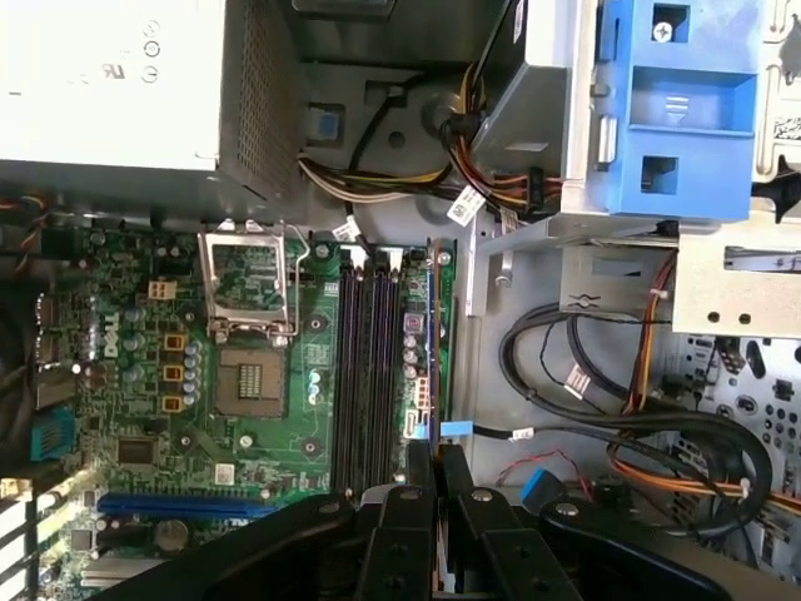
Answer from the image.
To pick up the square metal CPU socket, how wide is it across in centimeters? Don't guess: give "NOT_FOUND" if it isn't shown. about 4.0 centimeters
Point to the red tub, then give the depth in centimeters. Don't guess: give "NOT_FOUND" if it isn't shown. NOT_FOUND
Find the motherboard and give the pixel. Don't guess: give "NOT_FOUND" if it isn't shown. (313, 415)
